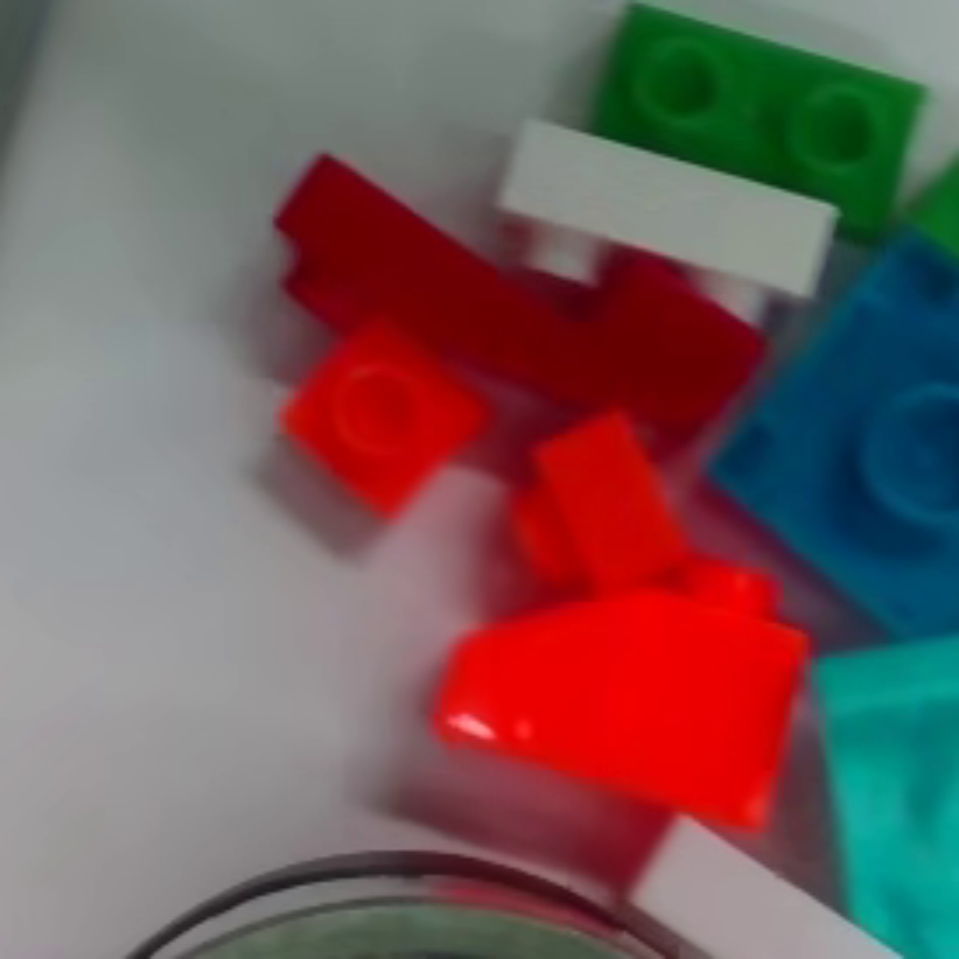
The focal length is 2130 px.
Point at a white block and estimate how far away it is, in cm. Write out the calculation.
Location: (572, 180)
Endpoints: (506, 184), (816, 272)
Apparent size = √((816 - 506)² + (272 - 184)²) = 322 px
Real size ≈ 3.1 cm
Distance = focal length · real size / apparent size = 2130 · 3.1 / 322 = 20.5 cm
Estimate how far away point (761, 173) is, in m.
0.213
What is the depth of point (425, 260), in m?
0.210
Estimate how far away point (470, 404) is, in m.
0.211
